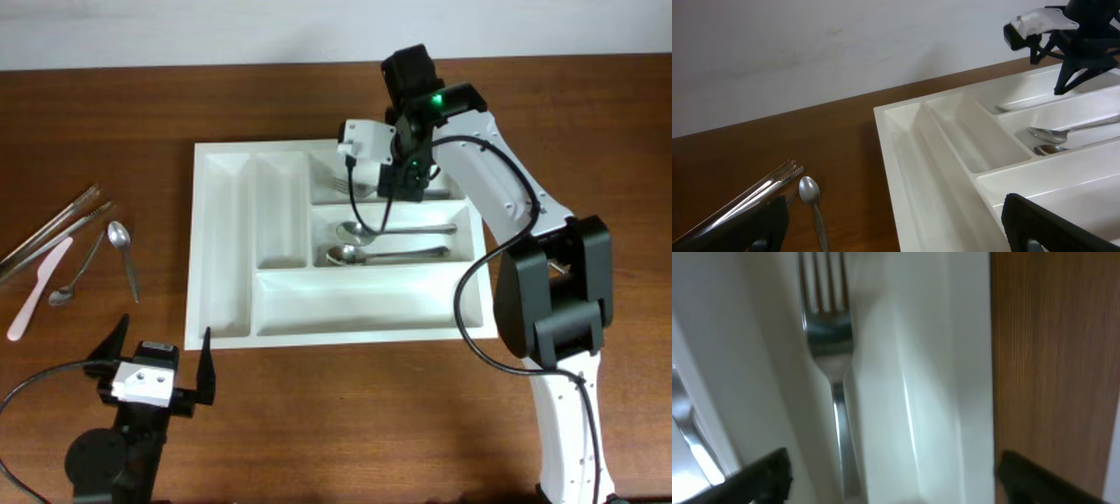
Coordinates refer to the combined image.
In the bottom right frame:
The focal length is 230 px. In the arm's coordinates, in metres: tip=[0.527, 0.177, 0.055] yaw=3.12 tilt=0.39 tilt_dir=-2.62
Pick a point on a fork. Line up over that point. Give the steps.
Fork: at (829, 335)
Where the gripper would land: (865, 410)
Error right in the picture ≈ -0.020 m
Error up in the picture ≈ 0.049 m
Picture right, in the arm's axes = (cos(yaw), sin(yaw)) = (cos(3.12), sin(3.12)) = (-1.000, 0.022)
Picture up, in the arm's axes = (-sin(yaw), cos(yaw)) = (-0.022, -1.000)
Move = error right · picture right + error up · picture up = -0.020 · (-1.000, 0.022) + 0.049 · (-0.022, -1.000) = (0.019, -0.049) m
Target = tip + move = (0.527, 0.177) + (0.019, -0.049) = (0.546, 0.128) m
Length of the move = √(0.019² + (-0.049)²) = 0.053 m
Lined up before the move (within 0.02 m)? 0.053 ≥ 0.02, so no
